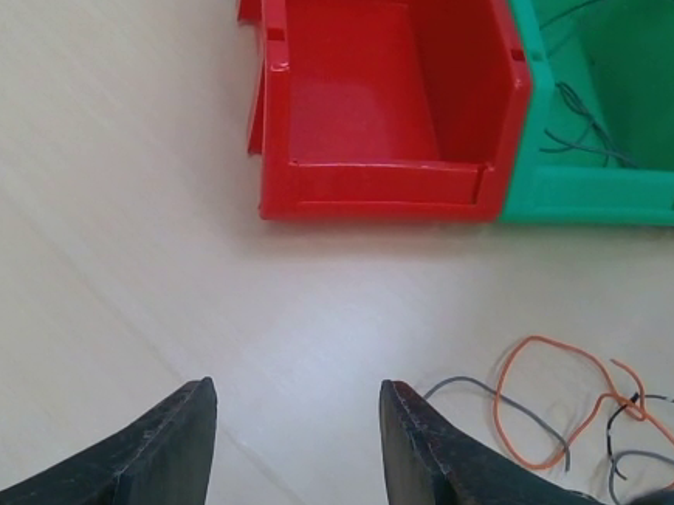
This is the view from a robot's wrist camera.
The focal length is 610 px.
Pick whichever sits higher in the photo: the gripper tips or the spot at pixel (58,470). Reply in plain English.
In the photo, the gripper tips appear higher than the spot at pixel (58,470).
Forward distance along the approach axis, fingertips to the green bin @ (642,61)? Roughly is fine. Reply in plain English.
0.26 m forward.
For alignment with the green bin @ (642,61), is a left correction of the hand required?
No.
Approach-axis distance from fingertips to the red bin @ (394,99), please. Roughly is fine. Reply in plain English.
The red bin @ (394,99): 0.24 m.
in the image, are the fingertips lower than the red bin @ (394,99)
Yes.
